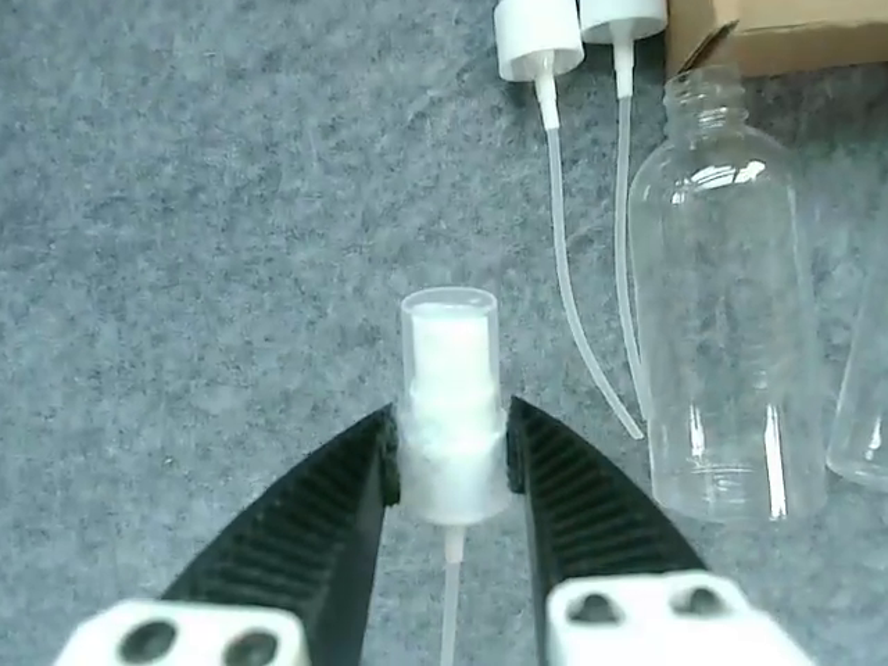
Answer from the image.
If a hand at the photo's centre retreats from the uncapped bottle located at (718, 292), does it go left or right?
Left.
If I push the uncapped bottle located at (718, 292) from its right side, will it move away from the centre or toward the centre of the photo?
Toward the centre.
